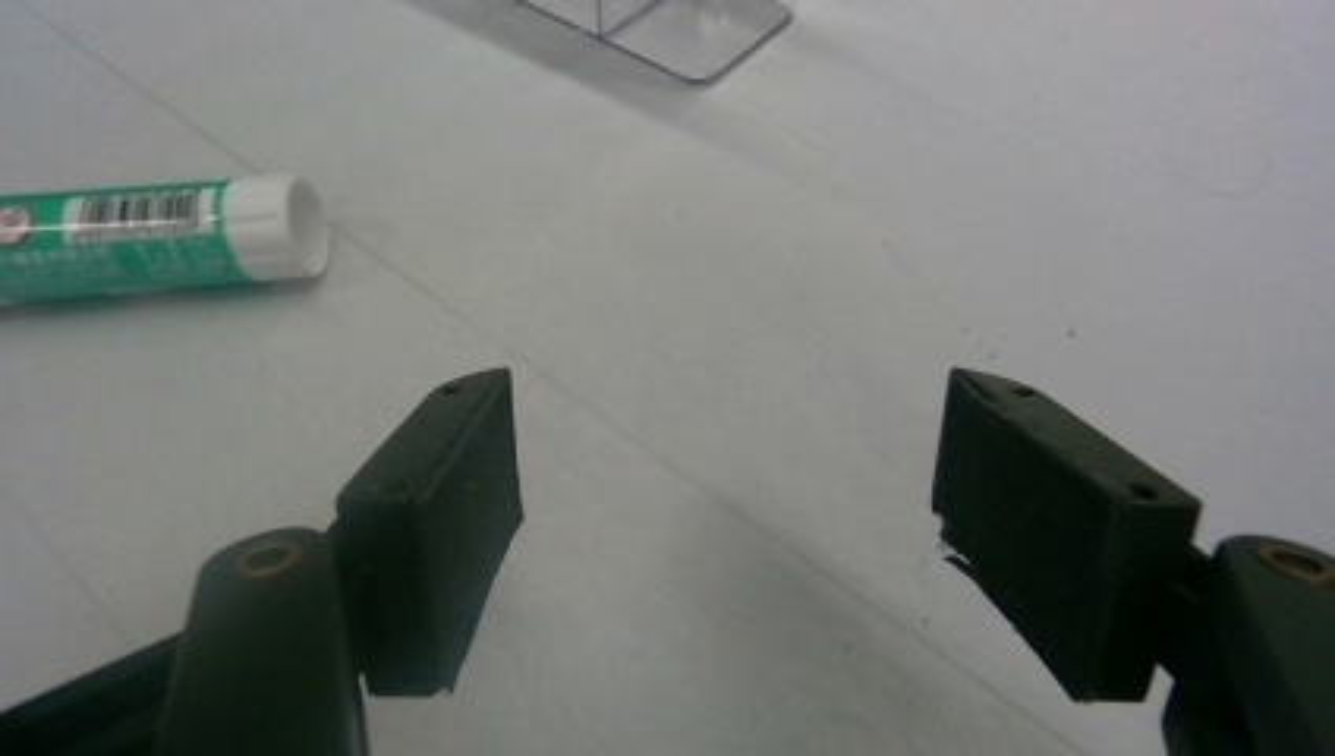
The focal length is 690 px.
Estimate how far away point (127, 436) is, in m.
0.151
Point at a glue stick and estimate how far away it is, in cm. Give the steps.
Position in the image: (96, 244)
Edges: (158, 187), (166, 288)
Span in the image = √((166 - 158)² + (288 - 187)²) = 101 px
Actual span ≈ 2.3 cm
Distance from the camera = focal length × actual span / span in the image = 690 × 2.3 / 101 = 15.7 cm
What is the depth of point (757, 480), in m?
0.149
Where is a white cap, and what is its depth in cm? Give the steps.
Position in the image: (275, 228)
Edges: (275, 177), (275, 278)
Span in the image = 278 - 177 = 101 px
Actual span ≈ 2.4 cm
Distance from the camera = focal length × actual span / span in the image = 690 × 2.4 / 101 = 16.4 cm
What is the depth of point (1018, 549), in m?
0.082
